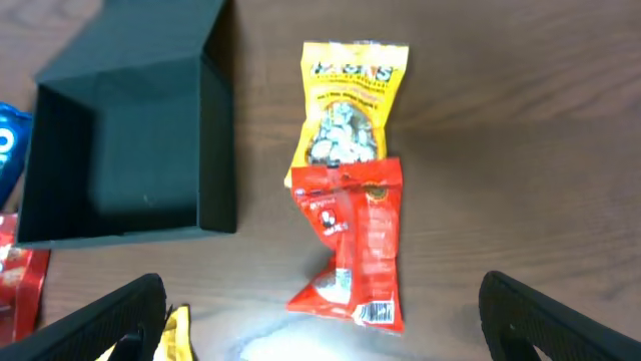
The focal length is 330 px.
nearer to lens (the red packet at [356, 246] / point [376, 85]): red packet at [356, 246]
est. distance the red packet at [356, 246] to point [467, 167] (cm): 15.0
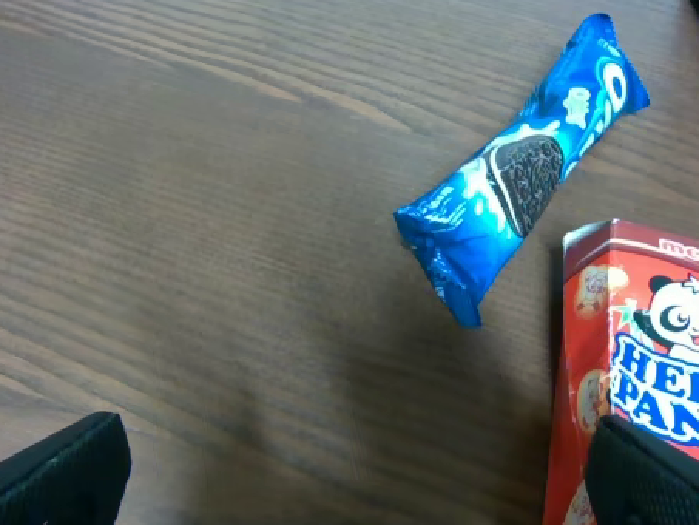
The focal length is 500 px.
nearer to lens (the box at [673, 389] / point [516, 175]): box at [673, 389]
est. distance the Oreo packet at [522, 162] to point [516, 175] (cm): 0.7
